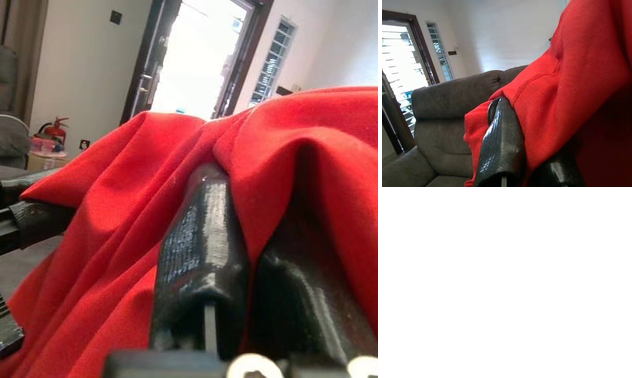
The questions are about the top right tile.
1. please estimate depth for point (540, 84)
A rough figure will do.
69mm.
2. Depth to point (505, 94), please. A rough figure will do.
93mm.
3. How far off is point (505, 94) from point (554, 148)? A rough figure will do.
46mm.
